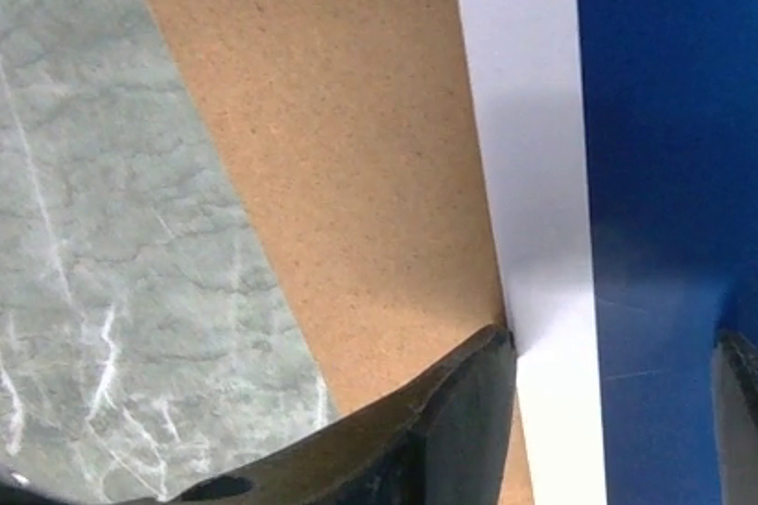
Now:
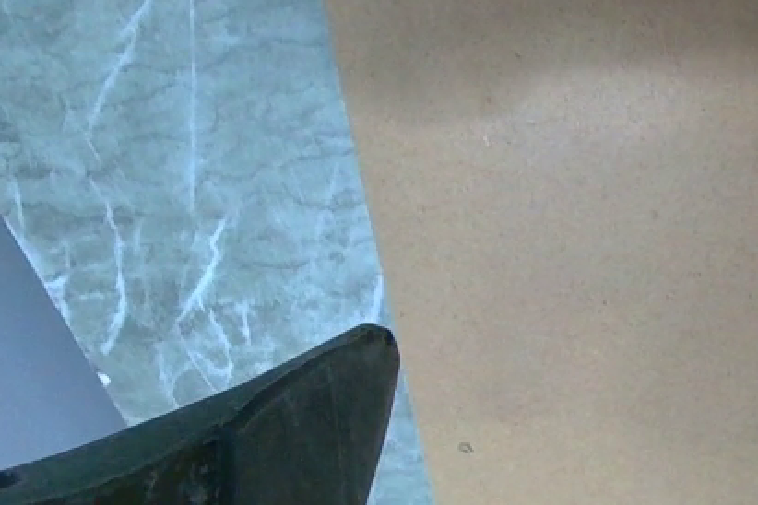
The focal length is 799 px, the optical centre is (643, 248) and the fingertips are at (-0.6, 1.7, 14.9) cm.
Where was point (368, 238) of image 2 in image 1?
[293, 325]
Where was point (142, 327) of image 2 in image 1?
[48, 426]
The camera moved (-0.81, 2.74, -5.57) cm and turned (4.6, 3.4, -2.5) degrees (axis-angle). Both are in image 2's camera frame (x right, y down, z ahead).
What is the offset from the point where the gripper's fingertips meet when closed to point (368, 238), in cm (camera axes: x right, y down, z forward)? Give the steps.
In image 1: (293, 325)
Lens distortion: small
Corrected for the turn = (293, 325) rotated by (-4.6, -3.4, 2.5) degrees = (226, 376)
Shift in x = 226 − 368 = -142 px
Pixels from centre = 226 − 643 = -417 px
Depth = (focal length × move right − pixels from centre × move ahead) ÷ shift = (799 × (-0.81) − (-417) × (-5.57)) ÷ (-142) = (-647.19 − 2322.69) ÷ (-142) = -2969.88 ÷ (-142) = 20.9 cm
Right of the camera = (x − centre x) × depth ÷ focal length = (368 − 643) × 20.9 ÷ 799 = -7.2 cm
Down from the camera = (y − centre y) × depth ÷ focal length = (238 − 248) × 20.9 ÷ 799 = -0.3 cm
Offset = (right, down, depth) − fingertips = (-7.2, -0.3, 20.9) − (-0.6, 1.7, 14.9) = (-6.6, -2.0, 6.0) cm
Between the fingers? no
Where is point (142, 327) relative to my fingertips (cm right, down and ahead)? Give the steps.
In image 1: (48, 426)
Lens distortion: small
Corrected for the turn = (48, 426) rotated by (-4.6, -3.4, 2.5) degrees = (-52, 476)
Shift in x = -52 − 142 = -194 px
Pixels from centre = -52 − 643 = -695 px
Depth = (focal length × move right − pixels from centre × move ahead) ÷ shift = (799 × (-0.81) − (-695) × (-5.57)) ÷ (-194) = (-647.19 − 3871.15) ÷ (-194) = -4518.34 ÷ (-194) = 23.3 cm
Right of the camera ≈ -14.8 cm
Down from the camera ≈ 2.3 cm
Offset = (right, down, depth) − fingertips = (-14.8, 2.3, 23.3) − (-0.6, 1.7, 14.9) = (-14.2, 0.6, 8.4) cm
Between the fingers? no
